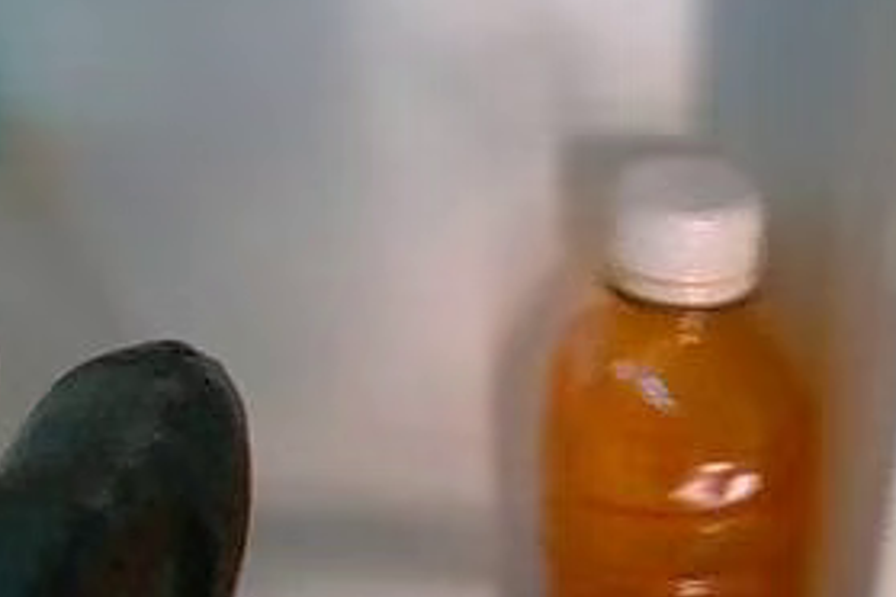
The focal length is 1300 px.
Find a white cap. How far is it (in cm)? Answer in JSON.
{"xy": [688, 213], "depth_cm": 23.7}
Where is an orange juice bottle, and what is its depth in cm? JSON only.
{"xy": [682, 422], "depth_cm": 24.3}
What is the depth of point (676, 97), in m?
0.238
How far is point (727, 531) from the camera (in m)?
0.247
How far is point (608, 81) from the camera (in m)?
0.238
